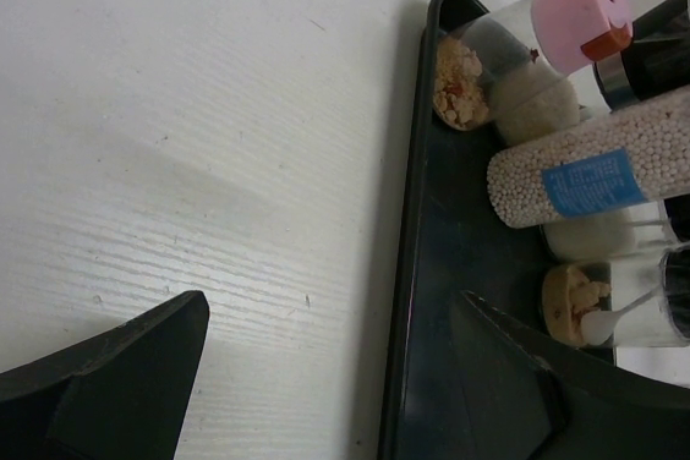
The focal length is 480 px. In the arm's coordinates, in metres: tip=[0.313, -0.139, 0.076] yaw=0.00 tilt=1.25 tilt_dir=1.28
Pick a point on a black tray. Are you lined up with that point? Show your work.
Black tray: pixel (456, 247)
Spot straight below the gripper: (227, 320)
Gap right in the image ≈ 0.153 m
Gap up in the image ≈ 0.056 m
Image right, in the arm's axes = (cos(yaw), sin(yaw)) = (cos(0.00), sin(0.00)) = (1.000, 0.000)
Image up, in the arm's axes = (-sin(yaw), cos(yaw)) = (0.000, 1.000)
Move = gap right × image right + gap up × image up = 0.153 × (1.000, 0.000) + 0.056 × (0.000, 1.000) = (0.153, 0.056) m
Target = tip + move = (0.313, -0.139) + (0.153, 0.056) = (0.466, -0.083) m
Length of the move = √(0.153² + 0.056²) = 0.163 m
Lined up (within 0.02 m)? 0.163 ≥ 0.02, so no
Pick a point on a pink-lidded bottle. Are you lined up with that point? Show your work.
Pink-lidded bottle: pixel (519, 49)
Spot straight below the gripper: (227, 320)
Gap right in the image ≈ 0.130 m
Gap up in the image ≈ 0.153 m
Image right, in the arm's axes = (cos(yaw), sin(yaw)) = (cos(0.00), sin(0.00)) = (1.000, 0.000)
Image up, in the arm's axes = (-sin(yaw), cos(yaw)) = (0.000, 1.000)
Move = gap right × image right + gap up × image up = 0.130 × (1.000, 0.000) + 0.153 × (0.000, 1.000) = (0.130, 0.153) m
Target = tip + move = (0.313, -0.139) + (0.130, 0.153) = (0.443, 0.014) m
Length of the move = √(0.130² + 0.153²) = 0.201 m
Lined up (within 0.02 m)? 0.201 ≥ 0.02, so no
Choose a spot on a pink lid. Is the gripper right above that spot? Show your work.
Pink lid: pixel (582, 15)
Spot straight below the gripper: (227, 320)
Gap right in the image ≈ 0.127 m
Gap up in the image ≈ 0.151 m
Image right, in the arm's axes = (cos(yaw), sin(yaw)) = (cos(0.00), sin(0.00)) = (1.000, 0.000)
Image up, in the arm's axes = (-sin(yaw), cos(yaw)) = (0.000, 1.000)
Move = gap right × image right + gap up × image up = 0.127 × (1.000, 0.000) + 0.151 × (0.000, 1.000) = (0.127, 0.151) m
Target = tip + move = (0.313, -0.139) + (0.127, 0.151) = (0.440, 0.012) m
Length of the move = √(0.127² + 0.151²) = 0.197 m
Lined up (within 0.02 m)? 0.197 ≥ 0.02, so no
